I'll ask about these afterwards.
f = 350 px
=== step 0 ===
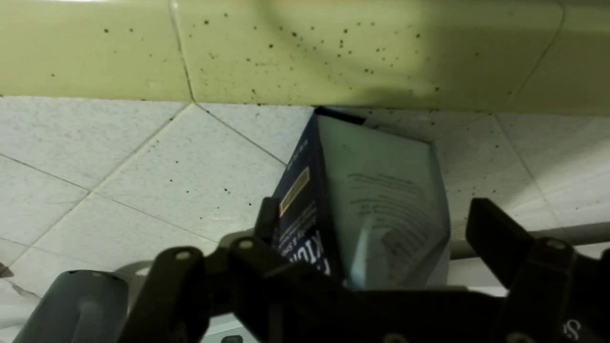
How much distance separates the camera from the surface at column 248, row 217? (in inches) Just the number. 10.4
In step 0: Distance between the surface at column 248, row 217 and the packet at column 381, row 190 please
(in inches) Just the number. 5.2
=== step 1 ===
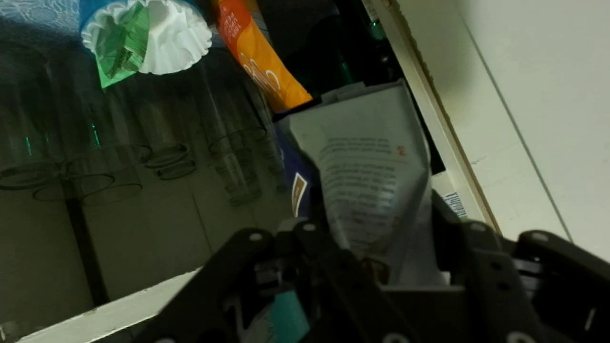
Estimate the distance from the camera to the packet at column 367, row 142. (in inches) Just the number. 6.1
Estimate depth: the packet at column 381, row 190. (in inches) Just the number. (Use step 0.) 6.4
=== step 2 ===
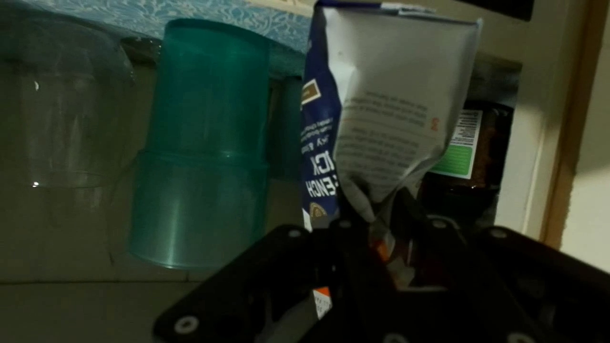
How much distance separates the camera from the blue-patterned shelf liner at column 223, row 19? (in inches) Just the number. 7.4
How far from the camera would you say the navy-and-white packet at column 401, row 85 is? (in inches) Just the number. 5.2
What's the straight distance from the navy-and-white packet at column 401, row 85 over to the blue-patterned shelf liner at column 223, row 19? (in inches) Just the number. 4.3
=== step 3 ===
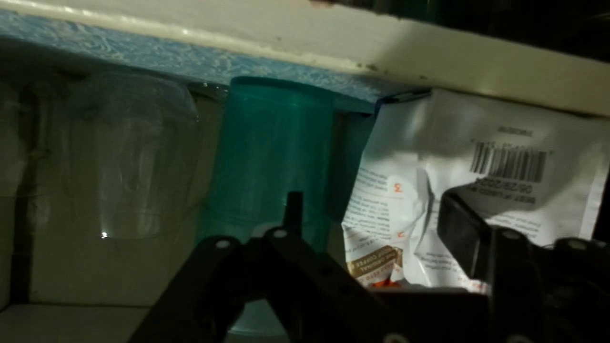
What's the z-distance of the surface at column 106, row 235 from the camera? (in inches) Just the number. 9.1
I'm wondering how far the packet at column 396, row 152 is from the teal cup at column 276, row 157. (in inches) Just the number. 2.8
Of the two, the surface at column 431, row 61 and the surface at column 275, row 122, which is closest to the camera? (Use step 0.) surface at column 431, row 61
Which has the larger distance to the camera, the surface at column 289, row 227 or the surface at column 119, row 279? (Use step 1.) surface at column 119, row 279
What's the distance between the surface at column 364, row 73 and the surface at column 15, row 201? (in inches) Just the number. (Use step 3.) 16.3
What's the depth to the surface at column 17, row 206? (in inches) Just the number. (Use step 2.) 14.8
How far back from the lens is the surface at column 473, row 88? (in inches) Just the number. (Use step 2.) 11.4
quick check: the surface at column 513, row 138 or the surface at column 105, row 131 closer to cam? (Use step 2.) surface at column 513, row 138
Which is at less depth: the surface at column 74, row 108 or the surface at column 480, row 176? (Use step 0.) surface at column 74, row 108
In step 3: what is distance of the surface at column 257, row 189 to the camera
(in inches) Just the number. 7.9
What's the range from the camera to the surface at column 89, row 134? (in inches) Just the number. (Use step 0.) 7.4
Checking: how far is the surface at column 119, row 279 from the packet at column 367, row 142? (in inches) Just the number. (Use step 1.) 20.9
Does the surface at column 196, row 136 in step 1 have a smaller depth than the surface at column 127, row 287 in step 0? No.
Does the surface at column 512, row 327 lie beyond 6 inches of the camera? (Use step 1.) No.
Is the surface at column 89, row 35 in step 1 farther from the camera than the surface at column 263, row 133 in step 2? Yes.
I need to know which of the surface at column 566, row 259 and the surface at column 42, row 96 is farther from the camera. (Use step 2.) surface at column 42, row 96
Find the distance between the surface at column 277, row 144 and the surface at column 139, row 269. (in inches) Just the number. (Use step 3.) 12.0
